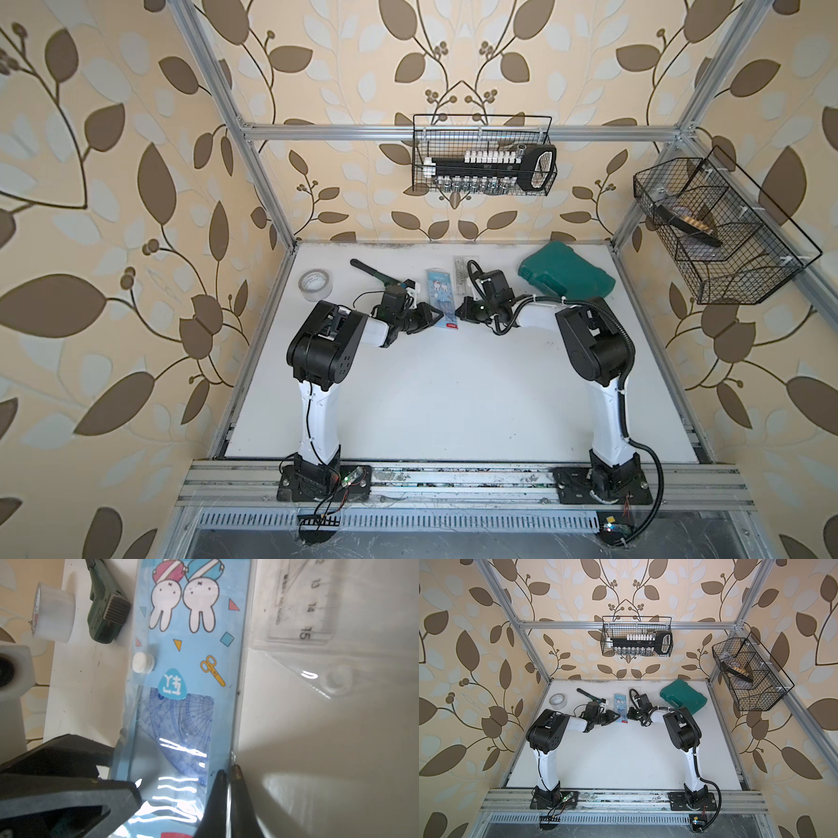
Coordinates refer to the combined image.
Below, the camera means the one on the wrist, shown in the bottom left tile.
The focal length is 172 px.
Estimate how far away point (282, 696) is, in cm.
8.4
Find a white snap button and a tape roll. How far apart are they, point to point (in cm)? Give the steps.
White snap button: pixel (142, 662), depth ≈ 12.0 cm
Tape roll: pixel (52, 613), depth ≈ 29.7 cm
Difference in the image plane ≈ 26.0 cm
Depth difference = 29.7 - 12.0 = 17.7 cm
Total distance = √(difference in the image plane² + depth difference²) = √(26.0² + 17.7²) = 31.5 cm
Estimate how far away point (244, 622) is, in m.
0.095
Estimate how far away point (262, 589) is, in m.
0.091
